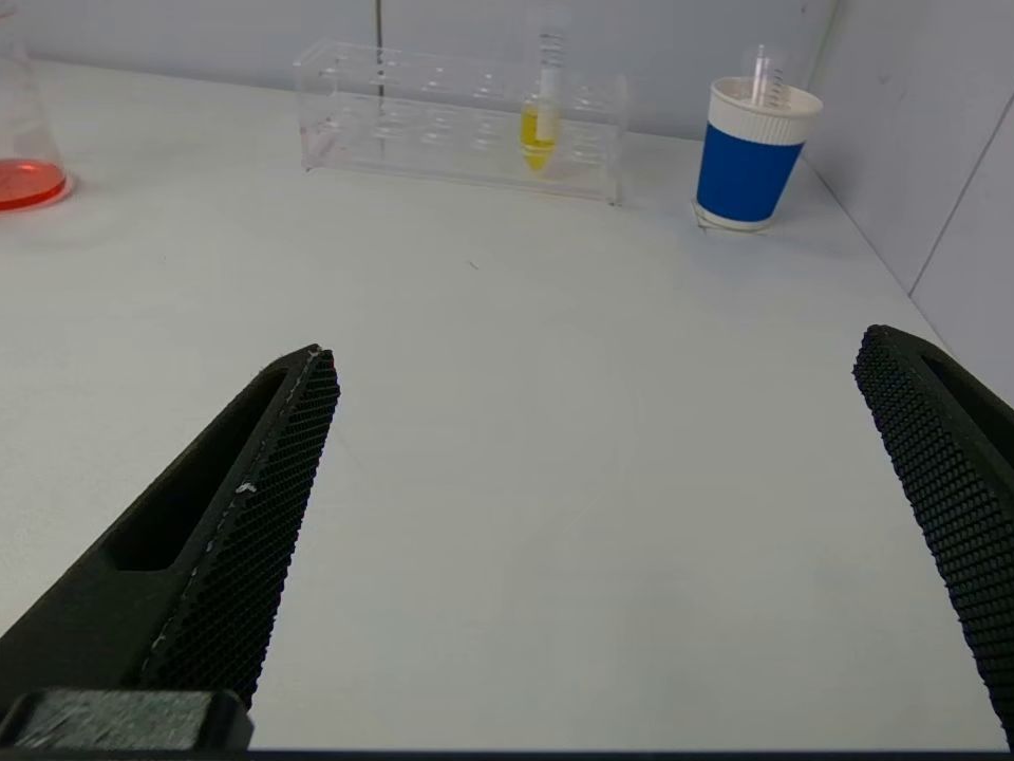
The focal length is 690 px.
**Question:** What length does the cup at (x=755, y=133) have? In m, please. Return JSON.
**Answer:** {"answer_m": 0.089}

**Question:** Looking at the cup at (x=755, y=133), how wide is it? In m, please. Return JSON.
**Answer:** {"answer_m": 0.063}

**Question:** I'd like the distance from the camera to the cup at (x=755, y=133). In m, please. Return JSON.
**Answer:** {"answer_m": 0.460}

